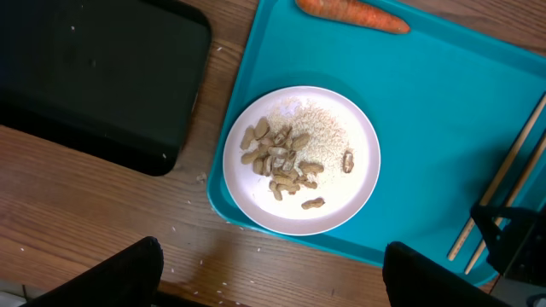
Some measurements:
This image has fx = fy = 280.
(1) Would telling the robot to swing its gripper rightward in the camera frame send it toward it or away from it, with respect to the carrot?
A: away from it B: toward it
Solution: B
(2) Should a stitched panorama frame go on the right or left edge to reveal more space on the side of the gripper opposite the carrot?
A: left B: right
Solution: A
